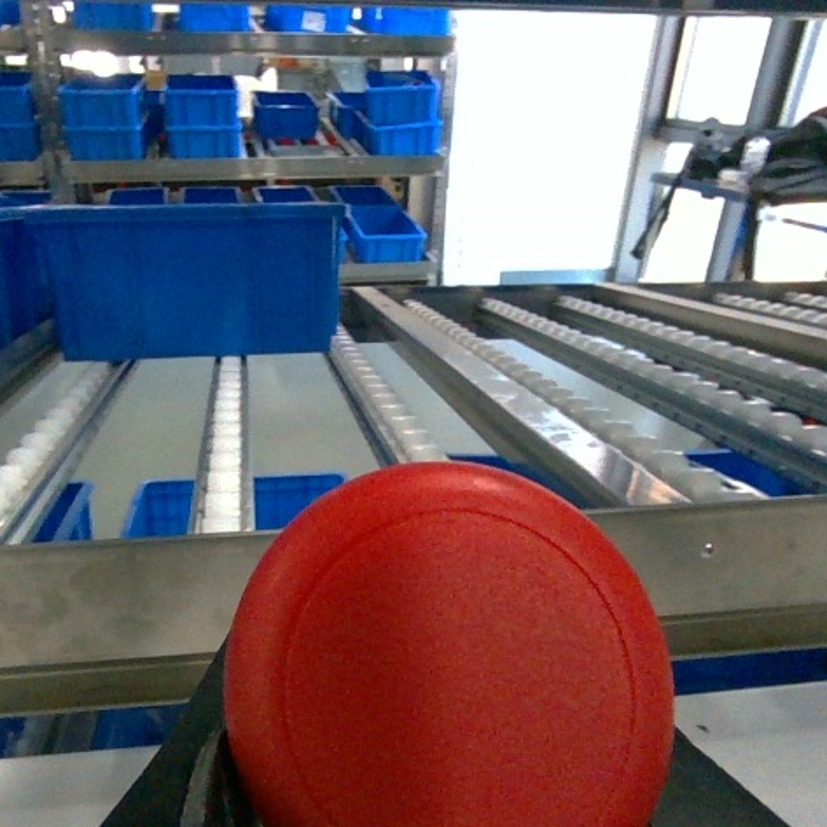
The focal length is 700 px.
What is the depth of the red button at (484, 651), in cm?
6.6
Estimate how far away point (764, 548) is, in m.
0.387
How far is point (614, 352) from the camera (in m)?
0.872
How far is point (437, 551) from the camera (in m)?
0.064
